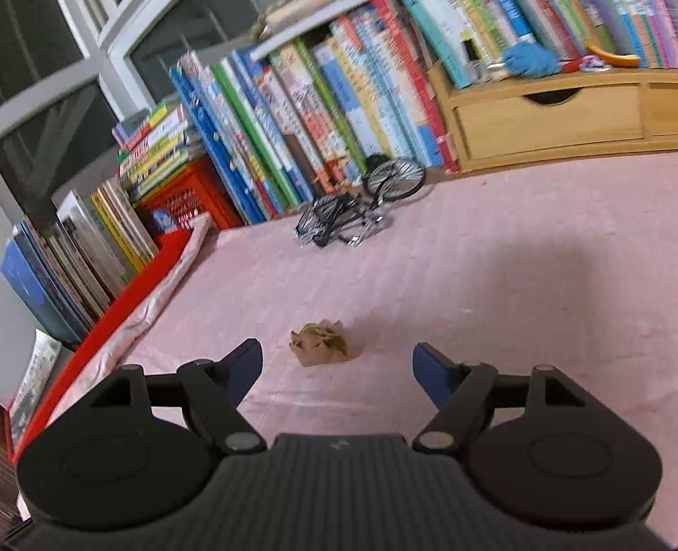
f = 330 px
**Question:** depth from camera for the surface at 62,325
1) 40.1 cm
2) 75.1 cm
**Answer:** 1)

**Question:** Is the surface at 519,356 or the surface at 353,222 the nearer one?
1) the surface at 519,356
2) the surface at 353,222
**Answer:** 1)

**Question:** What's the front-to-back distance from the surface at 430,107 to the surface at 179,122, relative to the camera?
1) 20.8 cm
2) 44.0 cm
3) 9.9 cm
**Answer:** 3)

